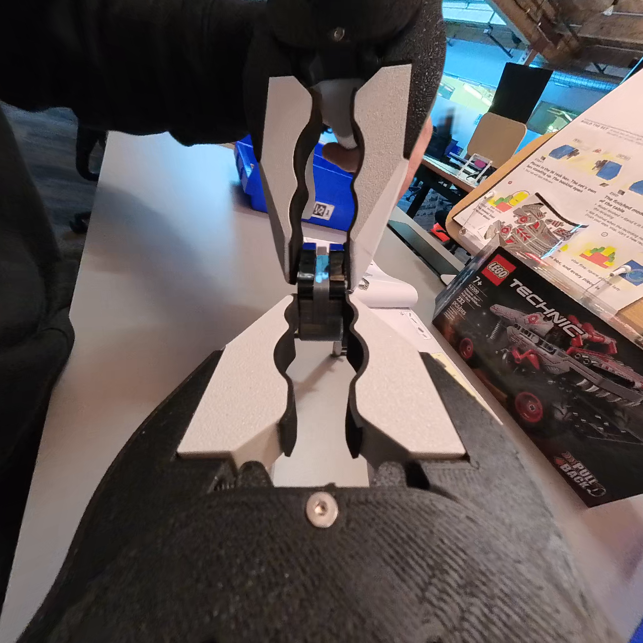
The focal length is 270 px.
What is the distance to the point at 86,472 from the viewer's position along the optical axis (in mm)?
155

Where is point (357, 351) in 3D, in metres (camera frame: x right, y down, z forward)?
(0.014, 0.011, 0.101)

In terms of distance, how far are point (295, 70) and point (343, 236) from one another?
1.373 feet

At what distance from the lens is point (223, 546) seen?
45 millimetres

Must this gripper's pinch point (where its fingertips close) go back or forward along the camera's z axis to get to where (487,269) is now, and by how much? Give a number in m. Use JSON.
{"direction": "forward", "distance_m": 0.200}

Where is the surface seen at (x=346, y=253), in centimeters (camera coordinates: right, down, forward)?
(1.3, -3.5, 13.7)

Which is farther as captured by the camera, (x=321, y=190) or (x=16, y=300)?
(x=321, y=190)

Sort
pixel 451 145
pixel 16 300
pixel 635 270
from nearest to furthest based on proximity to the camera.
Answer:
1. pixel 16 300
2. pixel 635 270
3. pixel 451 145

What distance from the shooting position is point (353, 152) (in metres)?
0.181

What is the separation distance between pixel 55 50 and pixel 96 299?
0.199 meters

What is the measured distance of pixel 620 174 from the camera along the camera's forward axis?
1.269ft

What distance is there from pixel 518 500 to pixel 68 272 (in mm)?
329

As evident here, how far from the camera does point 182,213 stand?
1.267 feet

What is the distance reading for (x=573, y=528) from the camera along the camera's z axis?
0.819 ft

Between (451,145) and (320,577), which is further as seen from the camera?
(451,145)

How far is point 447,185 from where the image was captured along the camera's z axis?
1986 mm

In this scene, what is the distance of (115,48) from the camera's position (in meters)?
0.212

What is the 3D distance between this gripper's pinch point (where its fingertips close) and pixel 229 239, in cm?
28.4

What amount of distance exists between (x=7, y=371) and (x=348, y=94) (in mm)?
241

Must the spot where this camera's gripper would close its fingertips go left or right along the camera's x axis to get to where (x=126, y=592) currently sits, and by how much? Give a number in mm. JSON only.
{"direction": "left", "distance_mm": 29}

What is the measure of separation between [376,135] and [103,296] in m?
0.258

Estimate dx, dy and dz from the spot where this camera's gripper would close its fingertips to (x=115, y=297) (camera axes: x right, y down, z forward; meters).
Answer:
(-0.189, -0.008, 0.094)

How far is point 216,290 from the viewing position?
0.301 meters

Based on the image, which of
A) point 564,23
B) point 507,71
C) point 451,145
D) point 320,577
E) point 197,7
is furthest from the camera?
point 564,23

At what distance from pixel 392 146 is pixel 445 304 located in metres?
0.339

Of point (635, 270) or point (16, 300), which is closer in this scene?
point (16, 300)

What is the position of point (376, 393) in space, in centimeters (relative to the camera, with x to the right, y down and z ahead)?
(1.6, 2.1, 7.8)
